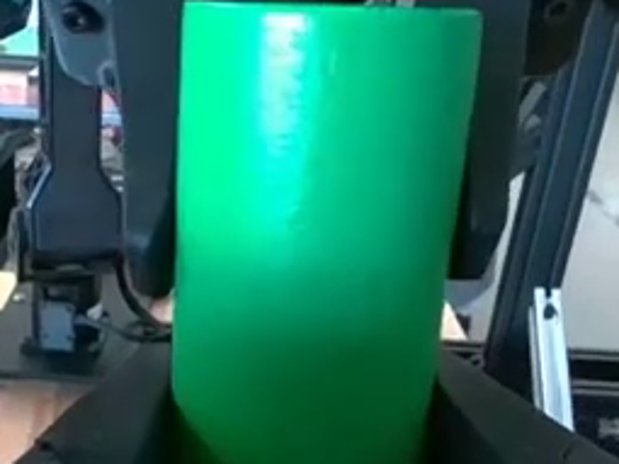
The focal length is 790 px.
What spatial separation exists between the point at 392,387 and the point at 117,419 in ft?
0.093

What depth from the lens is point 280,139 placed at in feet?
0.245

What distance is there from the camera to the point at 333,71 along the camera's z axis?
2.85 inches

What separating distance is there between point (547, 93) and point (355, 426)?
0.527m

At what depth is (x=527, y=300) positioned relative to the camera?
2.042 ft

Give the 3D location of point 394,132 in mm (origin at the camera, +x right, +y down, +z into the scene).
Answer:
(8, -9, 75)

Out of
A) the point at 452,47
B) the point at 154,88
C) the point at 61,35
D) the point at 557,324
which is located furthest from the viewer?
the point at 557,324

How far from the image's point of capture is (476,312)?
76.4 cm

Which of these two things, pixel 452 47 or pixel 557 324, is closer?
pixel 452 47

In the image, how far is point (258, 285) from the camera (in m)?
0.078

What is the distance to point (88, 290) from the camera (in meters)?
0.600

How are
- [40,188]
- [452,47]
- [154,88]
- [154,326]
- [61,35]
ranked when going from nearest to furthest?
1. [452,47]
2. [154,88]
3. [61,35]
4. [40,188]
5. [154,326]

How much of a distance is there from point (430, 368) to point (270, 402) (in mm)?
19

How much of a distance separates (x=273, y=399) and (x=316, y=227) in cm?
1.8

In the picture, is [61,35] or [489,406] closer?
[489,406]

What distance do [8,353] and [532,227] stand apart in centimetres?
41.7

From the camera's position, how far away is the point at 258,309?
7.9 centimetres

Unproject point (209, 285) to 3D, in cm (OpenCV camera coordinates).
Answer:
(-1.1, 0.6, 8.1)

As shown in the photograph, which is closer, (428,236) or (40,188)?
(428,236)

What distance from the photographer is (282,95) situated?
0.242 ft

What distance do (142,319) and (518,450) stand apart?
1.978 feet

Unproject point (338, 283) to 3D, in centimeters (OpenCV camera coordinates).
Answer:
(0.3, 0.5, 7.7)

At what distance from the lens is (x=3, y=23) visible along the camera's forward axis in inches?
6.29
